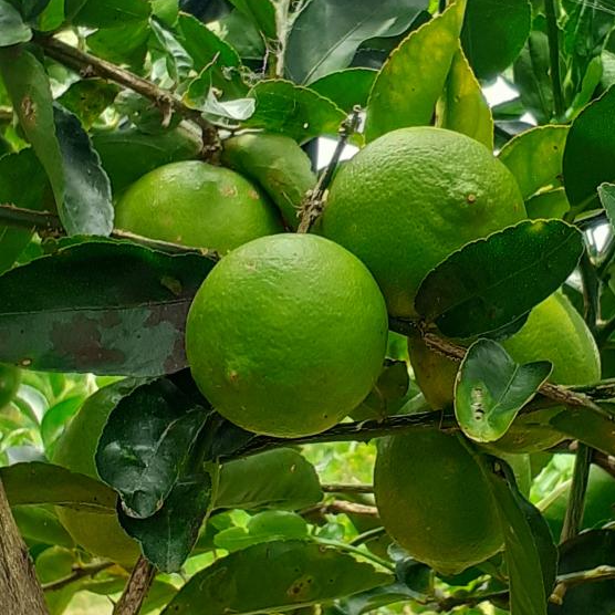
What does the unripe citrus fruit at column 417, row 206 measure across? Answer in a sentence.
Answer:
The unripe citrus fruit at column 417, row 206 has a width of 5.4 centimeters.
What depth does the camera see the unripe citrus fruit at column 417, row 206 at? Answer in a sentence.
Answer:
The distance between the lens and the unripe citrus fruit at column 417, row 206 is 47.8 centimeters.
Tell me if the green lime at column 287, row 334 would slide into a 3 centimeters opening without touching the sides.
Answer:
No
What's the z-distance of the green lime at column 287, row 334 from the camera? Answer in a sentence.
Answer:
From where the picture was taken, the green lime at column 287, row 334 is about 45.1 centimeters away.
